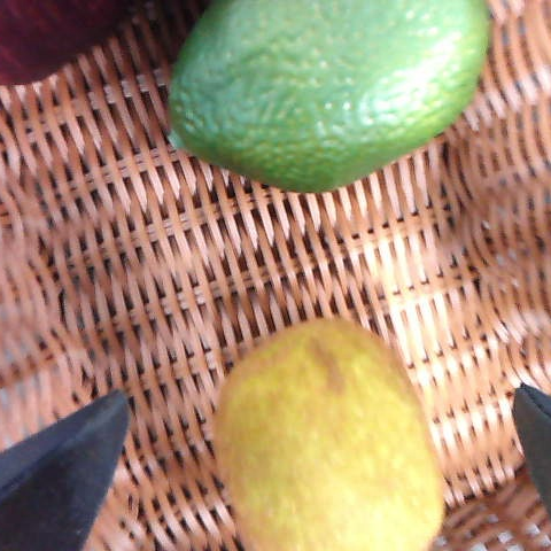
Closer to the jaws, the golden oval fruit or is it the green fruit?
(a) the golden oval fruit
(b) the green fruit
a
